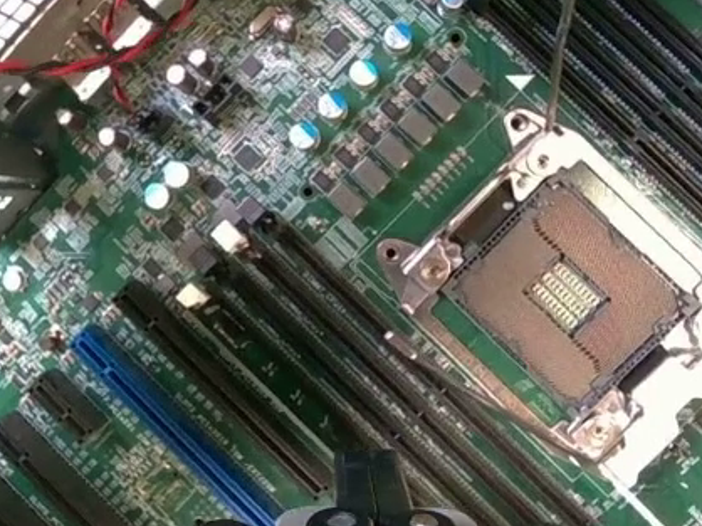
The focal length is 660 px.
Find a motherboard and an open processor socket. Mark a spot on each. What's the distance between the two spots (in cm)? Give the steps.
Motherboard: at (331, 143), depth ≈ 21.1 cm
Open processor socket: at (566, 286), depth ≈ 20.5 cm
Gap in the image plane ≈ 8.6 cm
Depth gap = 21.1 − 20.5 = 0.6 cm
Total distance = √(gap in the image plane² + depth gap²) = √(8.6² + 0.6²) = 8.6 cm
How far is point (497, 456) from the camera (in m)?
0.207
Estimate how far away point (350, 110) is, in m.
0.210
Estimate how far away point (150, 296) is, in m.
0.211
